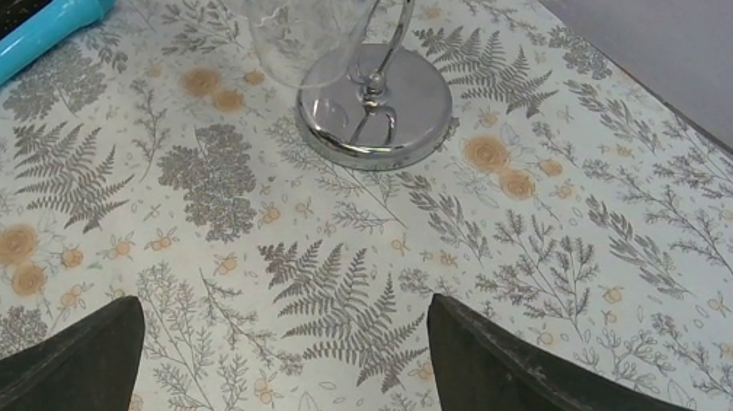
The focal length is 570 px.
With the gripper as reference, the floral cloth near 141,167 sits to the left.
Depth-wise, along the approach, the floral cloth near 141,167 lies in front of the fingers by 0.308 m.
